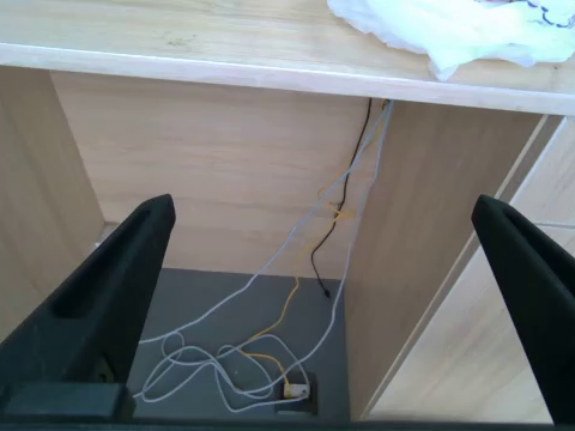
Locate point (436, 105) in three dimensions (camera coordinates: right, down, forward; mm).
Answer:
(236, -172, 630)

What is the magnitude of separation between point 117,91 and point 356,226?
0.70 m

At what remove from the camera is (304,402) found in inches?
42.68

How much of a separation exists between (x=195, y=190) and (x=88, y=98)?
33.3 cm

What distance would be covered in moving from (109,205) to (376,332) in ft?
2.63

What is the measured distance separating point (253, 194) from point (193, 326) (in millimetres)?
448

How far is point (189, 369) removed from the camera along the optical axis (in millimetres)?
1131

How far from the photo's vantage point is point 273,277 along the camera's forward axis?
4.357 ft

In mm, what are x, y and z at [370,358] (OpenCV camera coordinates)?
(193, 330, 914)

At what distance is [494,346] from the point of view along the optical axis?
2.135 feet

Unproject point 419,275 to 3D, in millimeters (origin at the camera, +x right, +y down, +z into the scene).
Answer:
(219, 100, 654)

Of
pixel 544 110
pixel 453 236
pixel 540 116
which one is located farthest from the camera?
pixel 453 236

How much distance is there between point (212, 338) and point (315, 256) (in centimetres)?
39.3

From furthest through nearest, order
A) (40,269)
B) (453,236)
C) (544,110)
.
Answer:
(40,269) → (453,236) → (544,110)

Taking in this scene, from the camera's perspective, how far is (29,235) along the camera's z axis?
0.86 m

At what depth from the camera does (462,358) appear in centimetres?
68.3

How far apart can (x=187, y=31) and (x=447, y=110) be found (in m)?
0.39

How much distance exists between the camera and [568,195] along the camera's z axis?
41.4cm

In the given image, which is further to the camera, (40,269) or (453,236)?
(40,269)

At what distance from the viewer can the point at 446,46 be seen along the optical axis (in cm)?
31.2

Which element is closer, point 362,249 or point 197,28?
point 197,28

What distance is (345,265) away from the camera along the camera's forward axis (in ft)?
4.19
